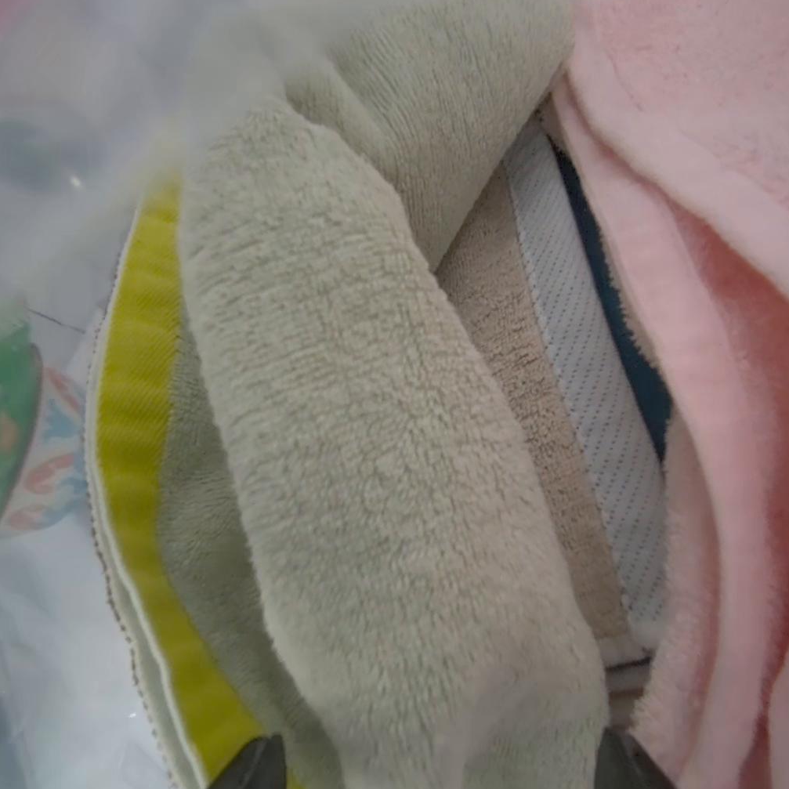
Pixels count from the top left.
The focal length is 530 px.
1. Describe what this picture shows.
A close-up of soft folded fabrics that look like towels, including a pale green one with a yellow band, a beige one and a pink one, with dark gripper tips at the bottom edge.
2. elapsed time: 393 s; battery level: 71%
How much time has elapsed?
393 s
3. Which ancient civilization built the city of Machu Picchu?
The Inca
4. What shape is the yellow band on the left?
A long, curved strip
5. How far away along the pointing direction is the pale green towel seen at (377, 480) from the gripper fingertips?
Around 2.5 centimeters to go.
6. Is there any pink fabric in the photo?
Yes, there is pink fabric along the right side.
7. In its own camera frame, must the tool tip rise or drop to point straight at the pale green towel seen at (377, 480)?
Go up to aim at the pale green towel seen at (377, 480).
